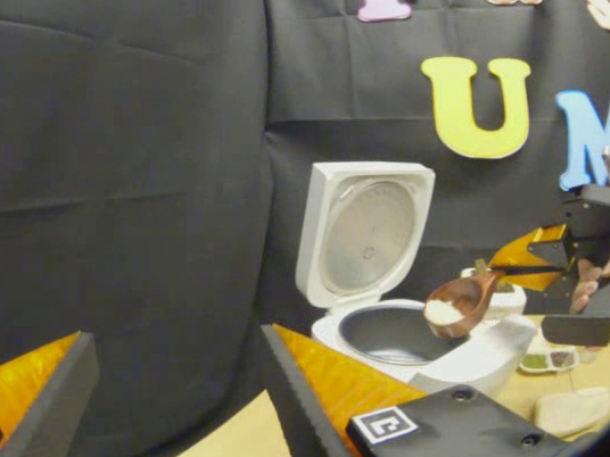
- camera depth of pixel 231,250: 116.3cm
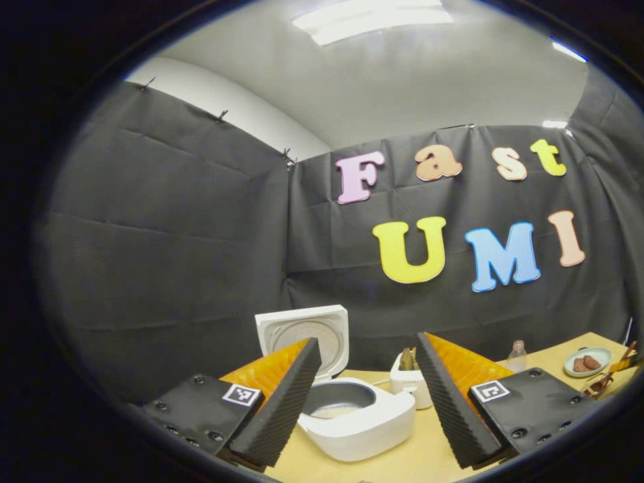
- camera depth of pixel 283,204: 142.9cm
